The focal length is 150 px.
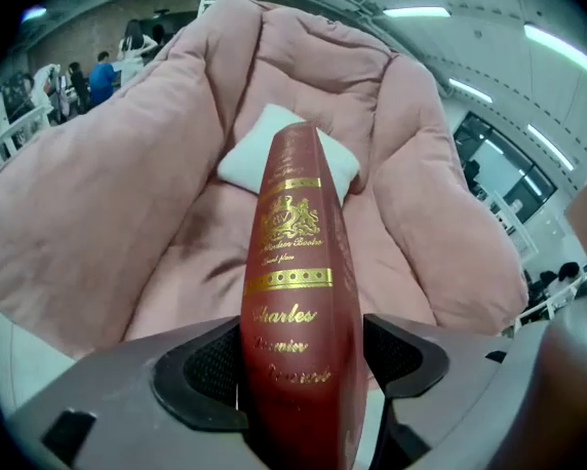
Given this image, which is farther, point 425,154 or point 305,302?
point 425,154

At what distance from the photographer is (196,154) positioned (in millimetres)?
189

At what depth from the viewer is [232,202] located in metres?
0.236

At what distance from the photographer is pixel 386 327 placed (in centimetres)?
7.6

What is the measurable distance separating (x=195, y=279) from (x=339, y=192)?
0.858 ft

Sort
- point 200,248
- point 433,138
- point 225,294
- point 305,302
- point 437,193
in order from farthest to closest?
point 433,138 > point 437,193 > point 200,248 > point 225,294 > point 305,302

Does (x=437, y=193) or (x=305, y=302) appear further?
(x=437, y=193)

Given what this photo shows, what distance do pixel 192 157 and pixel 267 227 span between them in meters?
0.174

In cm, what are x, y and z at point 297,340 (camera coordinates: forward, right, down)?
(6.1, 0.1, 4.7)

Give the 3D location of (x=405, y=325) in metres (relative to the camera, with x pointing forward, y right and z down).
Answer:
(0.072, 0.068, 0.055)

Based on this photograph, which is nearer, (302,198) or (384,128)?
(302,198)

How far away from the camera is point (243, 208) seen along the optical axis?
24.1 cm

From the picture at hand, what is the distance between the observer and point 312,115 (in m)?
0.320

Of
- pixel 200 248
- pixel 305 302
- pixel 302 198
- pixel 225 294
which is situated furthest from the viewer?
pixel 200 248

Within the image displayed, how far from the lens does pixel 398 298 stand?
19.1cm

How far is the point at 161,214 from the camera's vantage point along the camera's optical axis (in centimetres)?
13.6

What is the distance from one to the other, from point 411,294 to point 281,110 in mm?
398

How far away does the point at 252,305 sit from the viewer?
0.301 ft

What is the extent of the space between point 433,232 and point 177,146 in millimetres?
374

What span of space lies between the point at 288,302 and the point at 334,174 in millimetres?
248

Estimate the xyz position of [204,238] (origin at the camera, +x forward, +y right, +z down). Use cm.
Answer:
(18.6, -11.4, 0.4)

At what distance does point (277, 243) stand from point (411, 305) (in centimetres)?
22.3

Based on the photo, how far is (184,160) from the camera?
0.165 m
